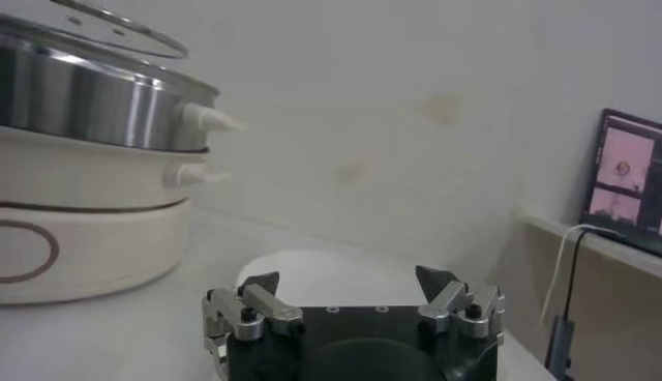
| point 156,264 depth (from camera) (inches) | 14.3 |
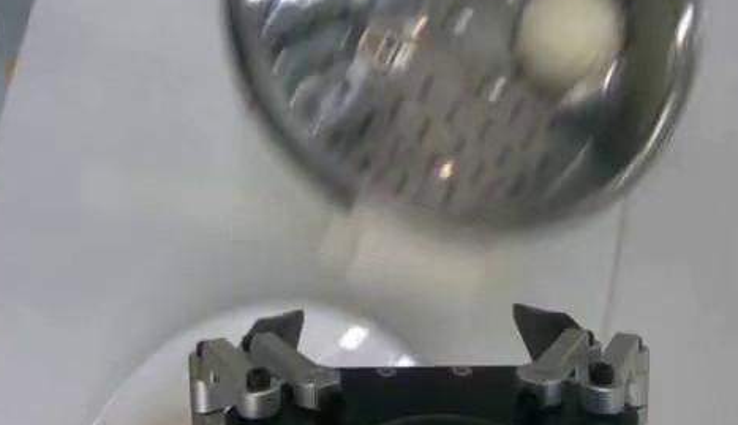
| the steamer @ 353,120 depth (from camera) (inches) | 13.1 |
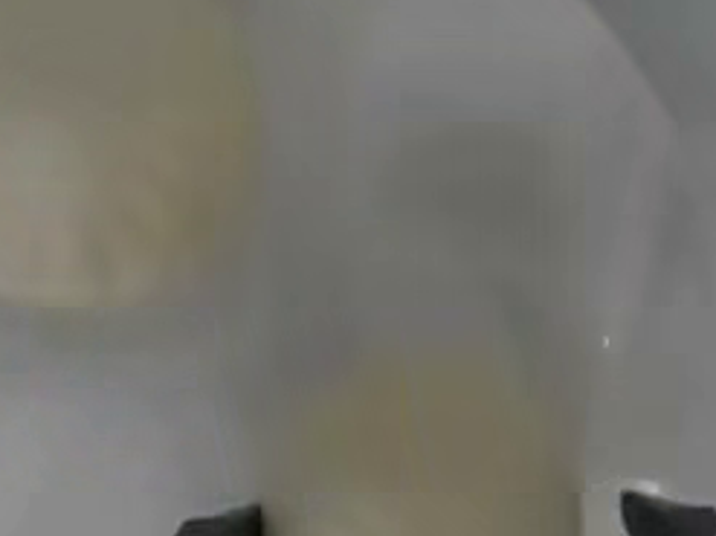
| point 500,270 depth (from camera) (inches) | 9.6 |
